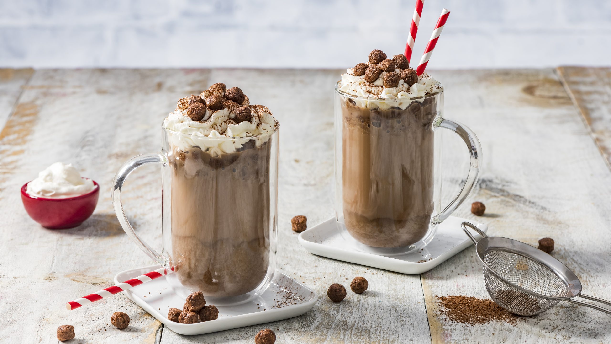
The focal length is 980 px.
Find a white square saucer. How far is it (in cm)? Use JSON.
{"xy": [229, 316], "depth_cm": 71.5}
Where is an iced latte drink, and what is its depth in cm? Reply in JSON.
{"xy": [220, 191], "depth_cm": 70.3}
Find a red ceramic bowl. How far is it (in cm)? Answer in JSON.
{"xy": [60, 209], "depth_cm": 86.5}
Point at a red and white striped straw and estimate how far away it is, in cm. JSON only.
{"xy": [117, 288], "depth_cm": 73.8}
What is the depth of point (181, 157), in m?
0.703
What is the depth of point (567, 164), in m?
1.065
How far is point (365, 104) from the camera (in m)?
0.778
